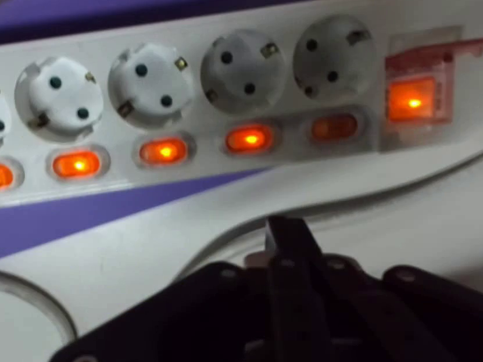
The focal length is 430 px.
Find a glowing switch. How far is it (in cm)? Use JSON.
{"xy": [250, 139], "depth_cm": 20.5}
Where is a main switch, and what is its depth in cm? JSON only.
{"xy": [412, 100], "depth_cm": 20.5}
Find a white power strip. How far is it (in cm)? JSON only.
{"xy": [122, 162], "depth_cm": 20.6}
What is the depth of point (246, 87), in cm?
21.2
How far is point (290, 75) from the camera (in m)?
0.195
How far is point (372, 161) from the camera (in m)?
0.253
